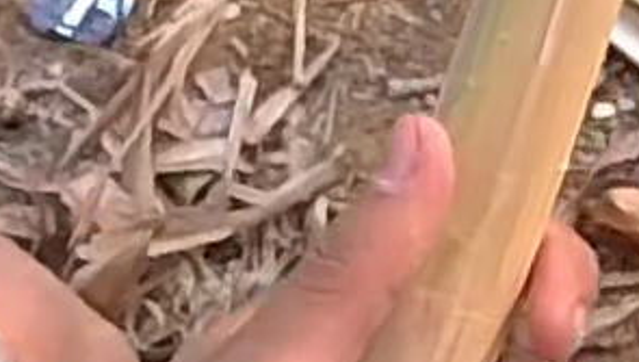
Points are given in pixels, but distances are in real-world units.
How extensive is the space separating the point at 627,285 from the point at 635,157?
0.081m

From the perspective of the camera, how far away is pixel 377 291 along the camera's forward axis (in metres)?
0.253

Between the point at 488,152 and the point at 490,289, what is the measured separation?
2.8 centimetres

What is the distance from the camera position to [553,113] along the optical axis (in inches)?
10.41

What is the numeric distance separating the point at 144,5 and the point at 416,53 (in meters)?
0.169

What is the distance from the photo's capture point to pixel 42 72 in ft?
2.744

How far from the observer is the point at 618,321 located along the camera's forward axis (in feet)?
2.415

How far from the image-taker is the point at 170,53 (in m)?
0.801

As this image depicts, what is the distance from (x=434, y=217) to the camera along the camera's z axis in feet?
0.842

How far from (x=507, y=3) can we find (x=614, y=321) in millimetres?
508

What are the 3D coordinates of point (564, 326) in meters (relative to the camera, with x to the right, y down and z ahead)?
(0.048, 0.028, 0.263)

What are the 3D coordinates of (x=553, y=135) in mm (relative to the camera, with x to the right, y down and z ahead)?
(46, -9, 266)

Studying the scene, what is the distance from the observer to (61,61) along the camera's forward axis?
2.746ft

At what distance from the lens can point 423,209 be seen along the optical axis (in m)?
0.255

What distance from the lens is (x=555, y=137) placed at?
0.875ft

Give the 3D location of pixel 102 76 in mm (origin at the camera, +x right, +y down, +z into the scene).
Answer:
(-128, -62, 829)
